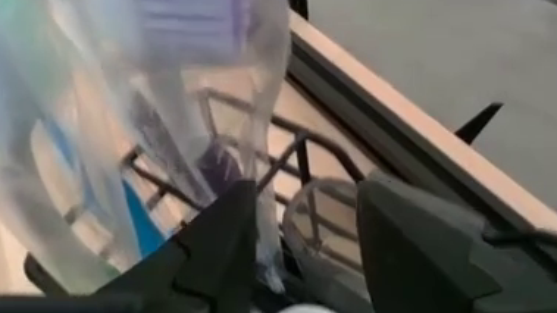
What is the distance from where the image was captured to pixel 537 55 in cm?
149.6

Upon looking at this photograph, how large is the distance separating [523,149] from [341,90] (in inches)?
47.04

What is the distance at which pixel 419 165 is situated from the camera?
0.762 ft

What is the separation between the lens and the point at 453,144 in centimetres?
23.8

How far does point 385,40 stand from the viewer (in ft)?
5.31

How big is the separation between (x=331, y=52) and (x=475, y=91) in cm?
127.3

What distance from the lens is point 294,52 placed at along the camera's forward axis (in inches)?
11.46

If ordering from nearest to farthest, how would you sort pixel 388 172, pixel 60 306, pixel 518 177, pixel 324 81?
pixel 60 306
pixel 388 172
pixel 324 81
pixel 518 177

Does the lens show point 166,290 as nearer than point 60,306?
No

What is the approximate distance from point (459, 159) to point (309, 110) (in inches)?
3.50

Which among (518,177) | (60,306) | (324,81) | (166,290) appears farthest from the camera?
(518,177)

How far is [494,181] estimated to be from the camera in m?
0.22

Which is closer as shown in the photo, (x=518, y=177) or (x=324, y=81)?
(x=324, y=81)

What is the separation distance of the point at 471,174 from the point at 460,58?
4.691 feet

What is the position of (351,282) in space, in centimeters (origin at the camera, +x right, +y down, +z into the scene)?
(3.0, 5.2, 20.5)

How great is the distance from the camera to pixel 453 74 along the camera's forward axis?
1486 mm

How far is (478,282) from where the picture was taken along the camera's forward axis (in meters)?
0.06

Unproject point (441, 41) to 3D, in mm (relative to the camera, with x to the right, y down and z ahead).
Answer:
(543, -385, 1582)

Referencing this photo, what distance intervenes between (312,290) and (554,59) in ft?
5.15

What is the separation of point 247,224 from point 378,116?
185 mm

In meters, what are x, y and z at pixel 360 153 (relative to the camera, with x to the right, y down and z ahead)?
(0.043, -0.002, 0.256)

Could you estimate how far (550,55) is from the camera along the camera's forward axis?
1490 millimetres
